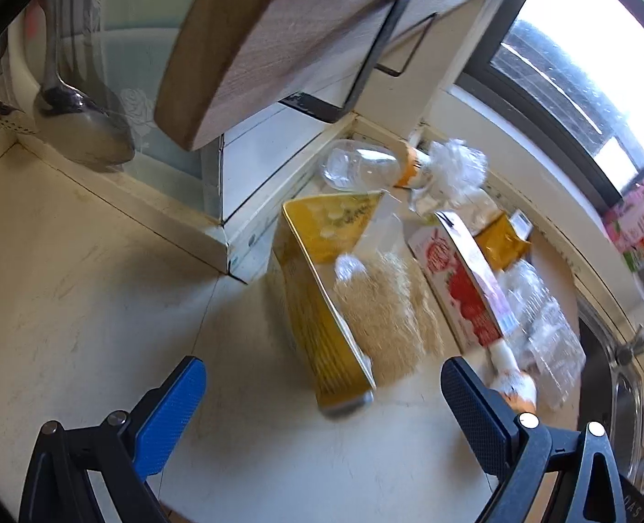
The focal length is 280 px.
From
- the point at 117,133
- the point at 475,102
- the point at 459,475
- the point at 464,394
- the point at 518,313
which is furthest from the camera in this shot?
the point at 475,102

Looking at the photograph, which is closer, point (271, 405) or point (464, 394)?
point (464, 394)

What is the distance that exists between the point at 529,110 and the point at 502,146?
0.569 ft

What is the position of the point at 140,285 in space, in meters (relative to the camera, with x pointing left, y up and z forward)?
(0.133, -0.016, 0.176)

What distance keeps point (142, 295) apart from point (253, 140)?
0.132 meters

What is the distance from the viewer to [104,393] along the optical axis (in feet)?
0.424

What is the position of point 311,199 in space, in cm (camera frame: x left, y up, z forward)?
(0.5, 3.2, 14.6)

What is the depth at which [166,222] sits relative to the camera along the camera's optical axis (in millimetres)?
172

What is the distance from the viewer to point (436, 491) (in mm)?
150

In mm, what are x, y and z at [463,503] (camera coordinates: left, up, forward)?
(-118, -196, 145)

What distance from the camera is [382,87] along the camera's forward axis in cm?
29.0

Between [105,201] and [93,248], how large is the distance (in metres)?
0.042

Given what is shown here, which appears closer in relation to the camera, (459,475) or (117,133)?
(117,133)

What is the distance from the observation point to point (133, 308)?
0.166m

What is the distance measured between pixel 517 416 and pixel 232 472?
158 millimetres

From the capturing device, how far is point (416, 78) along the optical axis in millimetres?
263

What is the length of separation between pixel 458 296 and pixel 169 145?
9.57 inches

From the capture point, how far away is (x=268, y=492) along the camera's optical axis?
0.129m

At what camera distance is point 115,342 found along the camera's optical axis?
0.149m

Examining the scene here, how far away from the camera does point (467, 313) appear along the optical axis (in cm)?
21.9

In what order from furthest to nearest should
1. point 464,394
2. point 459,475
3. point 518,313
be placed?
point 518,313 → point 459,475 → point 464,394

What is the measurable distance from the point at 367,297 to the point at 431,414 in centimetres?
11.8

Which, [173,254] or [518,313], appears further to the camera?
[518,313]
